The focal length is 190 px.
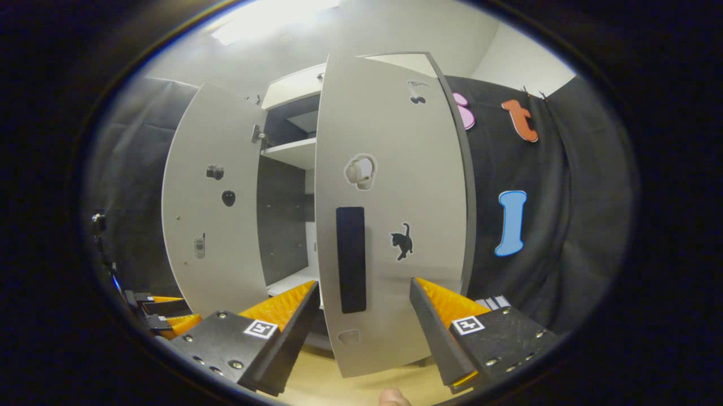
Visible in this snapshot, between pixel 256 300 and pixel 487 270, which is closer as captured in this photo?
pixel 256 300

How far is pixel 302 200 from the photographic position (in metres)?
0.618

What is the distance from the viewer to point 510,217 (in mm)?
568

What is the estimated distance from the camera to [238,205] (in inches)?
12.91

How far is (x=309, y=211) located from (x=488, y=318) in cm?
62.7

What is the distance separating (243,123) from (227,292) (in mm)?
428

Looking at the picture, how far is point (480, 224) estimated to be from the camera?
0.619 metres

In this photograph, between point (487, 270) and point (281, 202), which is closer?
point (281, 202)

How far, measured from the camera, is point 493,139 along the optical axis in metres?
0.564

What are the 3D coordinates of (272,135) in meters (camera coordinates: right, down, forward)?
(-0.249, -0.226, 0.424)

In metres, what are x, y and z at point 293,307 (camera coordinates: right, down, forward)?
(-0.047, 0.079, 0.100)

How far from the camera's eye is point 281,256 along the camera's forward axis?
0.487 m

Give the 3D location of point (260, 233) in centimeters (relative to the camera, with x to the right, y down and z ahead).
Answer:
(-25.9, 7.7, 40.3)

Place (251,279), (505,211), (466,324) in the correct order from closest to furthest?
(466,324)
(251,279)
(505,211)

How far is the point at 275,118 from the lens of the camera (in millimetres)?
428

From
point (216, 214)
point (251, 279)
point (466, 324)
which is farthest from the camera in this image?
point (251, 279)

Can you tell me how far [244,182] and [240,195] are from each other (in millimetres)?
38

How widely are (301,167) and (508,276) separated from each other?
40.37 inches

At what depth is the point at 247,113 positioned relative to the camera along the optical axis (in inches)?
12.27

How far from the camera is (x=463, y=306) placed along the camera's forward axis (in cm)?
8.9

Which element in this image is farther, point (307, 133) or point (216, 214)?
point (307, 133)

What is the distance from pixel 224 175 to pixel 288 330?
351mm

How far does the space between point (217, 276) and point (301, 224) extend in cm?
38.0
